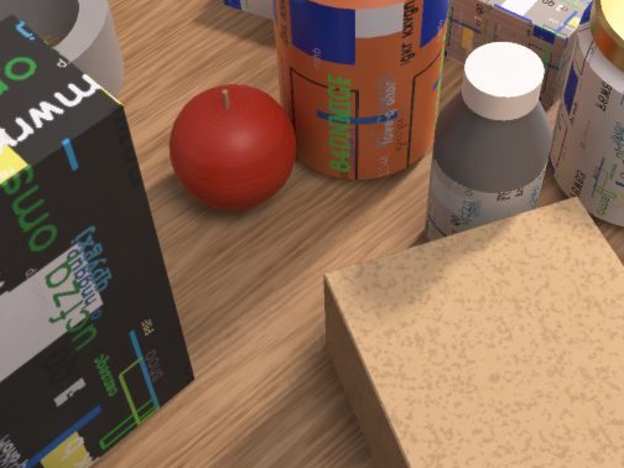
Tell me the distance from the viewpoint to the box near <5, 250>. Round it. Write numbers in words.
Thirty centimetres.
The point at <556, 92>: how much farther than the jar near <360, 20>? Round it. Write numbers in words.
Eleven centimetres.
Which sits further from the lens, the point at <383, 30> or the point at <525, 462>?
The point at <383, 30>.
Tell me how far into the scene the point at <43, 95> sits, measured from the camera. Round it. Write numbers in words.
Thirty-one centimetres.
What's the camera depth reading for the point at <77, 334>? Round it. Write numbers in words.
Thirty-six centimetres.
